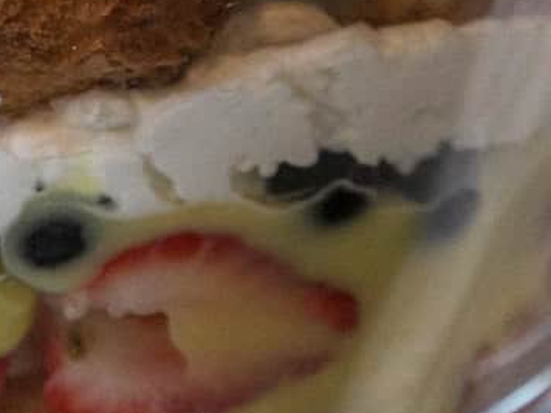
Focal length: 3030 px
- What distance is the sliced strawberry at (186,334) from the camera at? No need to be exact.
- Roughly 14in.
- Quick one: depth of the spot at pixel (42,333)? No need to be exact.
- Roughly 13in.
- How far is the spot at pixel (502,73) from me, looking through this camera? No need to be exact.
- Roughly 13in.
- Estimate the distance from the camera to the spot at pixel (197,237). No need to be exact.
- Roughly 13in.
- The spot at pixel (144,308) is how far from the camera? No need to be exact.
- Roughly 13in.
